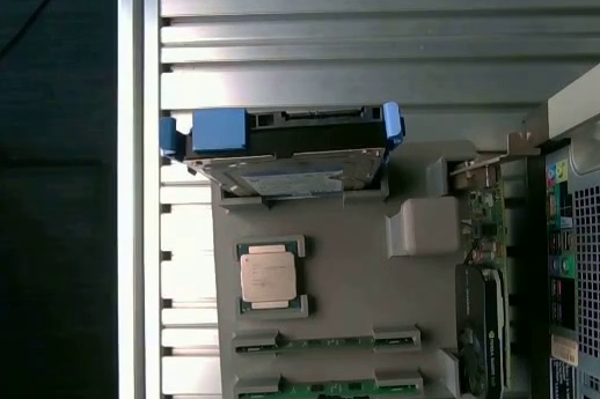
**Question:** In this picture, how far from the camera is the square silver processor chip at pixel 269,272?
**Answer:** around 14.1 in

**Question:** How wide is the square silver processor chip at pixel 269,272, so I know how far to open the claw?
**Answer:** around 1.7 in

